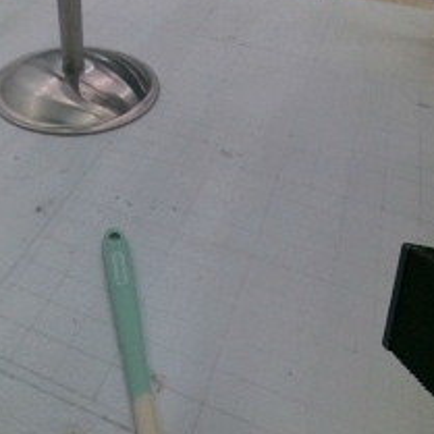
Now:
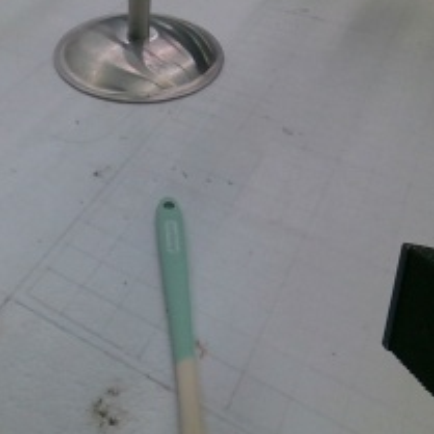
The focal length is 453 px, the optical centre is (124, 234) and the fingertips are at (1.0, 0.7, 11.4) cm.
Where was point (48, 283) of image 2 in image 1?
out of view
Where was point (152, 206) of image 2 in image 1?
[98, 238]
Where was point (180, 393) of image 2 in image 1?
[140, 432]
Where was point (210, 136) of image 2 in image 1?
[152, 163]
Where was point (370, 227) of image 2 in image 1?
[313, 242]
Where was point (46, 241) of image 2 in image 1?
out of view
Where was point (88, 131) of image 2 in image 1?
[28, 166]
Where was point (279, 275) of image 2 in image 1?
[230, 298]
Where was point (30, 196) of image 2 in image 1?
out of view
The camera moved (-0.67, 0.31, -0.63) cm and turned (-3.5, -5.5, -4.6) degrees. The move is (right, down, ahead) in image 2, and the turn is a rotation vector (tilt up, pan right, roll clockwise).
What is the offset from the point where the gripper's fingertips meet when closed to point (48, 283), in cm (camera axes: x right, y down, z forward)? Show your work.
Match in image 1: out of view, so can't triangulate
Depth ≈ 25.2 cm
Right of the camera = (x − centre x) × depth ÷ focal length = (48 − 124) × 25.2 ÷ 453 = -4.2 cm
Down from the camera = (y − centre y) × depth ÷ focal length = (283 − 234) × 25.2 ÷ 453 = 2.7 cm
From the fingertips = (right, down, depth) − fingertips = (-4.2, 2.7, 25.2) − (1.0, 0.7, 11.4) = (-5.2, 2.0, 13.8) cm
Would closing now pinch that exact spot? no
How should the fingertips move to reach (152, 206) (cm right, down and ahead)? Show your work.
Match in image 1: (98, 238)
Lens distortion: small
Corrected for the turn = (98, 238) rotated by (3.5, 5.5, 4.6) degrees = (142, 210)
Disparity in x = 142 − 152 = -10 px
Pixels from centre = 142 − 124 = 18 px
Depth = (focal length × move right − pixels from centre × move ahead) ÷ disparity = (453 × (-0.67) − 18 × (-0.63)) ÷ (-10) = (-303.51 − (-11.34)) ÷ (-10) = -292.17 ÷ (-10) = 29.2 cm
Right of the camera = (x − centre x) × depth ÷ focal length = (152 − 124) × 29.2 ÷ 453 = 1.8 cm
Down from the camera = (y − centre y) × depth ÷ focal length = (206 − 234) × 29.2 ÷ 453 = -1.8 cm
From the fingertips = (right, down, depth) − fingertips = (1.8, -1.8, 29.2) − (1.0, 0.7, 11.4) = (0.8, -2.5, 17.8) cm
Would closing now pinch that exact spot? no
